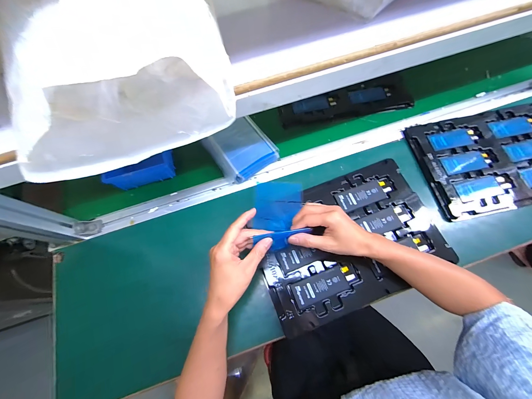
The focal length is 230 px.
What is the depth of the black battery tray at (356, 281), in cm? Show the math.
Endpoints: (264, 281), (427, 212)
Physical size ≈ 34.6 cm
Size in pixels = √((427 - 264)² + (281 - 212)²) = 177 px
Depth = focal length × physical size / size in pixels = 230 × 34.6 / 177 = 45.0 cm
